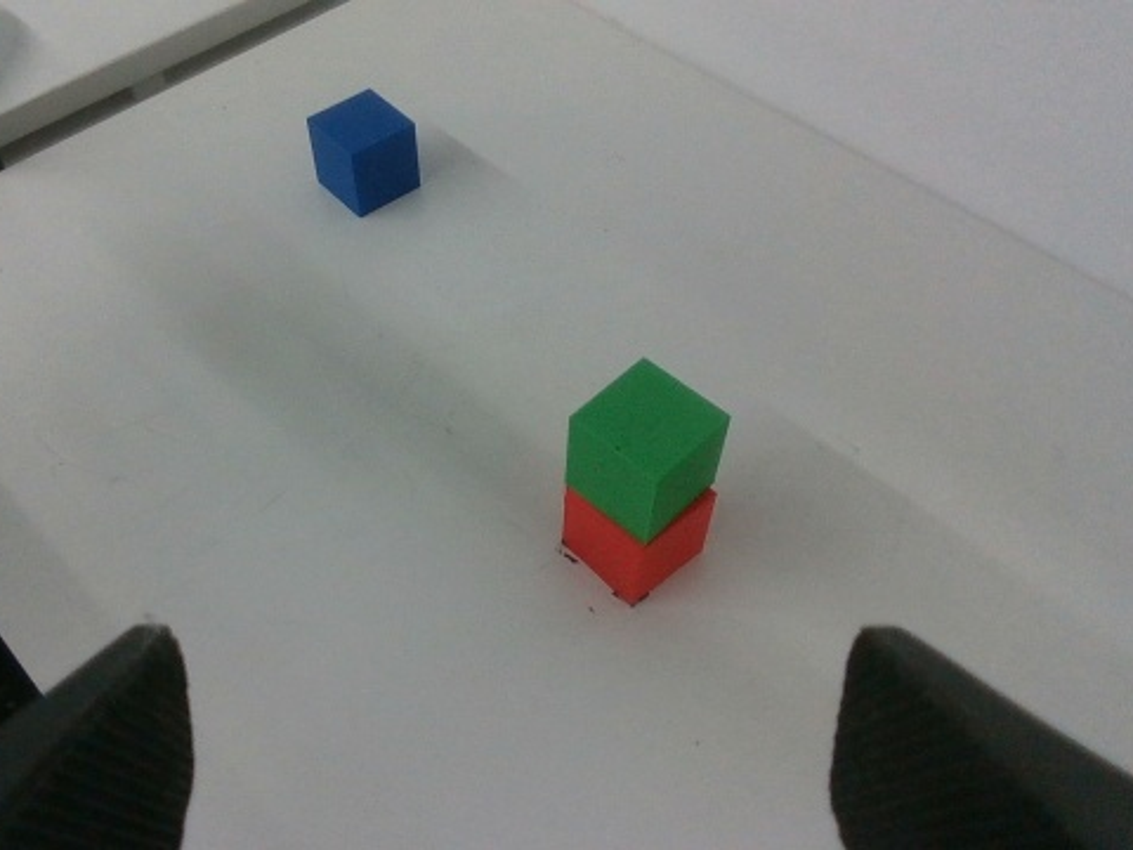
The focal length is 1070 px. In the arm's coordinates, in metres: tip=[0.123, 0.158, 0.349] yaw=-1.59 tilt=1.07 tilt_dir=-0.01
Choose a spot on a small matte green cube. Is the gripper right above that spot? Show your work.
Small matte green cube: pixel (647, 428)
Going straight down, the gripper lands: below the picture
Error right in the picture ≈ 0.068 m
Error up in the picture ≈ 0.237 m
Picture right, in the arm's axes = (cos(yaw), sin(yaw)) = (cos(-1.59), sin(-1.59)) = (-0.019, -1.000)
Picture up, in the arm's axes = (-sin(yaw), cos(yaw)) = (1.000, -0.019)
Move = error right * picture right + error up * picture up = 0.068 * (-0.019, -1.000) + 0.237 * (1.000, -0.019) = (0.236, -0.073) m
Goal = tip + move = (0.123, 0.158) + (0.236, -0.073) = (0.359, 0.085) m
Length of the move = sqrt(0.236^2 + (-0.073)^2) = 0.247 m
Lined up (within 0.02 m)? 0.247 >= 0.02, so no
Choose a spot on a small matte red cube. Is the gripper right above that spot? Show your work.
Small matte red cube: pixel (631, 565)
Going straight down, the gripper lands: below the picture
Error right in the picture ≈ 0.068 m
Error up in the picture ≈ 0.219 m
Picture right, in the arm's axes = (cos(yaw), sin(yaw)) = (cos(-1.59), sin(-1.59)) = (-0.019, -1.000)
Picture up, in the arm's axes = (-sin(yaw), cos(yaw)) = (1.000, -0.019)
Move = error right * picture right + error up * picture up = 0.068 * (-0.019, -1.000) + 0.219 * (1.000, -0.019) = (0.218, -0.072) m
Goal = tip + move = (0.123, 0.158) + (0.218, -0.072) = (0.341, 0.086) m
Length of the move = sqrt(0.218^2 + (-0.072)^2) = 0.230 m
Lined up (within 0.02 m)? 0.230 >= 0.02, so no
